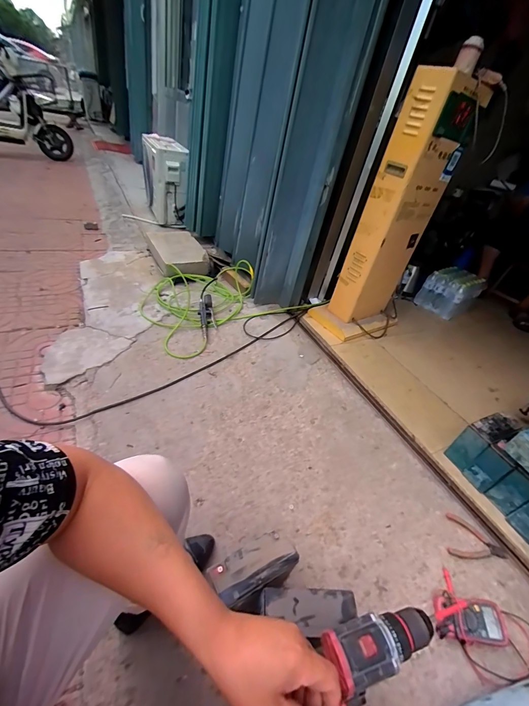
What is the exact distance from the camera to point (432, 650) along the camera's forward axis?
0.669 metres

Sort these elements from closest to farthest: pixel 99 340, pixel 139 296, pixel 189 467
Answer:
pixel 189 467 → pixel 99 340 → pixel 139 296

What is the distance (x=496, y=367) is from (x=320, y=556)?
1444mm

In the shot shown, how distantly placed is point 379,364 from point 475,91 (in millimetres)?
1034

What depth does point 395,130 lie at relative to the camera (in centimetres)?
115.0

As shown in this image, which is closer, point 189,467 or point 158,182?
point 189,467

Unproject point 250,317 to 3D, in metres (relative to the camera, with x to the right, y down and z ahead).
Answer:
(-0.071, -0.178, 1.549)

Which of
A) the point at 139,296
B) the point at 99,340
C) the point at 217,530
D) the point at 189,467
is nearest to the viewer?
the point at 217,530

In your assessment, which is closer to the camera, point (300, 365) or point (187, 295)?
point (300, 365)

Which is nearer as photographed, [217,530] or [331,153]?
[217,530]

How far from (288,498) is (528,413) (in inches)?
42.53

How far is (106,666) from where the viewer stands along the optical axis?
60.8 centimetres

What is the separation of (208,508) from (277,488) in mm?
210

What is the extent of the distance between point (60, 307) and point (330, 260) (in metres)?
1.390

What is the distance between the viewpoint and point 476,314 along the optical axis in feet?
7.166

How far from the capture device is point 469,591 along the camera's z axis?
76.0 cm

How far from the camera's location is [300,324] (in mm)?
1535

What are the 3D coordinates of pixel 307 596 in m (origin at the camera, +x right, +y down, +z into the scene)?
(0.083, 0.464, 0.584)

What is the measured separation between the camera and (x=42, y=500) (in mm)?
253

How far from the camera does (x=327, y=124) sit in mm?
1181

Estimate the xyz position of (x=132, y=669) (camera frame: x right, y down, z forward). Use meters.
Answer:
(-0.258, 0.619, 0.601)

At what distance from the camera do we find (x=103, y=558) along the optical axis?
0.298 m

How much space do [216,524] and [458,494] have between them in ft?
2.402
